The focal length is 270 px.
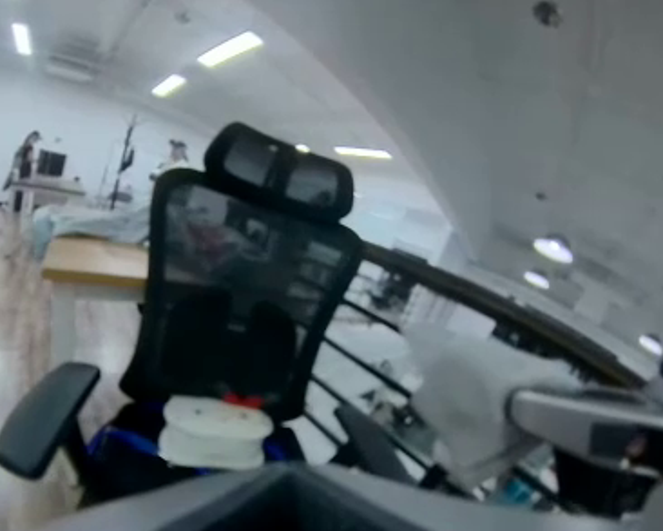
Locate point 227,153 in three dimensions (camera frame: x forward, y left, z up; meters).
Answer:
(0.577, 0.221, 0.258)

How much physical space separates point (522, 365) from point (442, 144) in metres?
3.226

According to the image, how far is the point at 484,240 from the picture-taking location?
5501 mm

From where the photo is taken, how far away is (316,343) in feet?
2.210

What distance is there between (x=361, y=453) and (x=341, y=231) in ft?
1.691

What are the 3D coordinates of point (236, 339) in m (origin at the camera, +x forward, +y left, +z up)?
(0.585, 0.219, -0.168)

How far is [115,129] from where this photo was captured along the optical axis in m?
4.063

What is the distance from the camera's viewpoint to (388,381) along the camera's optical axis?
0.894m

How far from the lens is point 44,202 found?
3177mm

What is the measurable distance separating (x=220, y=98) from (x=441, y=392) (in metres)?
5.691

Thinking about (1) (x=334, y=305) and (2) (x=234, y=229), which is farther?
(1) (x=334, y=305)

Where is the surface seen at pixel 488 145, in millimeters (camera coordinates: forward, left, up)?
(3049, -1820, 1433)

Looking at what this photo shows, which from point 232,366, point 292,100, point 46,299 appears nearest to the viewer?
point 232,366

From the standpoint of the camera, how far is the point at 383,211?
603.8 cm

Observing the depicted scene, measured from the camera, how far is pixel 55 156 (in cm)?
334.8

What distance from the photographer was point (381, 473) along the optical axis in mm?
378

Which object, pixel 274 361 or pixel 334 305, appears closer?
pixel 274 361

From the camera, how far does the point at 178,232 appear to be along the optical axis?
1.776 feet

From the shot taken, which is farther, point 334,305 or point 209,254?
point 334,305

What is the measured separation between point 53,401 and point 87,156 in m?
5.813

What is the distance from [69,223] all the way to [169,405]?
62.7 cm

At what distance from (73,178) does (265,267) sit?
561.9 centimetres

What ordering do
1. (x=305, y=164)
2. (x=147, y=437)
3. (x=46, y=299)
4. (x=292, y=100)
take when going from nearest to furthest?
(x=147, y=437) < (x=305, y=164) < (x=46, y=299) < (x=292, y=100)
